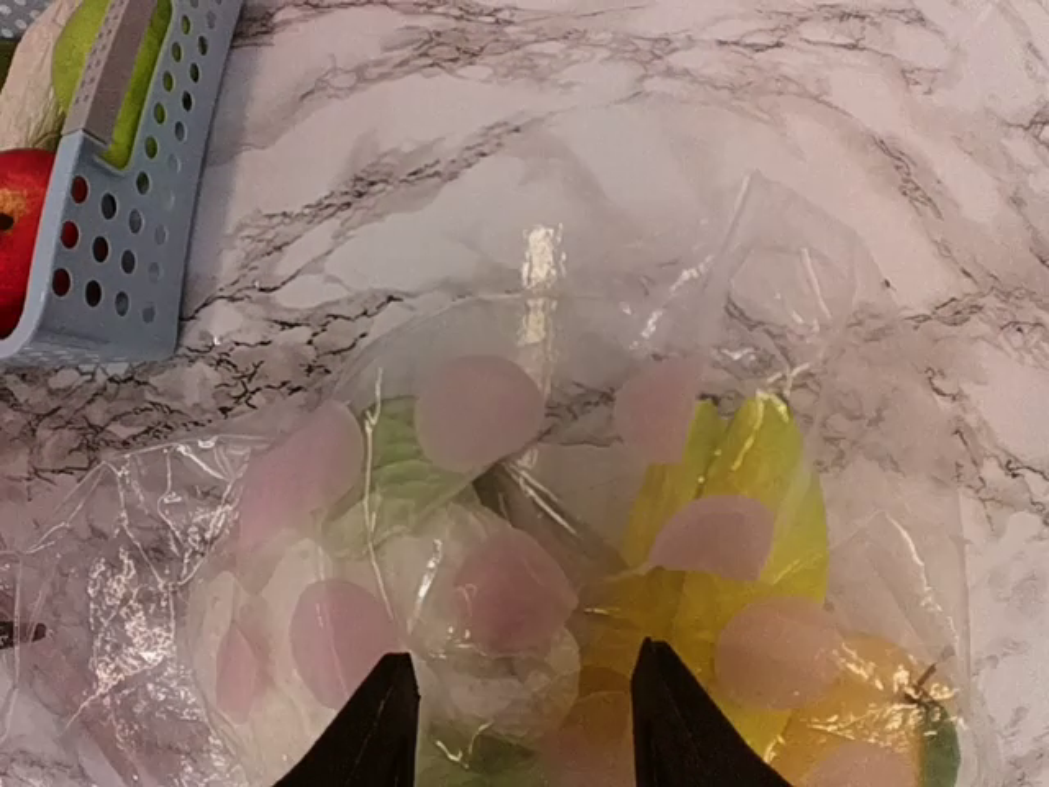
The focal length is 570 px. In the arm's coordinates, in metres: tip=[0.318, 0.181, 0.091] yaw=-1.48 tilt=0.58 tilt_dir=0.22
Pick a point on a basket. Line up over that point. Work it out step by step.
Basket: pixel (104, 299)
Where the gripper would land: (541, 576)
Error right in the picture ≈ -0.138 m
Error up in the picture ≈ 0.087 m
Picture right, in the arm's axes = (cos(yaw), sin(yaw)) = (cos(-1.48), sin(-1.48)) = (0.091, -0.996)
Picture up, in the arm's axes = (-sin(yaw), cos(yaw)) = (0.996, 0.091)
Move = error right × picture right + error up × picture up = -0.138 × (0.091, -0.996) + 0.087 × (0.996, 0.091) = (0.074, 0.145) m
Target = tip + move = (0.318, 0.181) + (0.074, 0.145) = (0.392, 0.326) m
Length of the move = √(0.074² + 0.145²) = 0.163 m
Lined up already (within 0.02 m)? 0.163 ≥ 0.02, so no
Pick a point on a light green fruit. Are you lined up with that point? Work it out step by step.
Light green fruit: pixel (82, 28)
Where the gripper would land: (541, 576)
Error right in the picture ≈ -0.174 m
Error up in the picture ≈ 0.200 m
Picture right, in the arm's axes = (cos(yaw), sin(yaw)) = (cos(-1.48), sin(-1.48)) = (0.091, -0.996)
Picture up, in the arm's axes = (-sin(yaw), cos(yaw)) = (0.996, 0.091)
Move = error right × picture right + error up × picture up = -0.174 × (0.091, -0.996) + 0.200 × (0.996, 0.091) = (0.183, 0.192) m
Target = tip + move = (0.318, 0.181) + (0.183, 0.192) = (0.501, 0.373) m
Length of the move = √(0.183² + 0.192²) = 0.265 m
Lined up (within 0.02 m)? 0.265 ≥ 0.02, so no
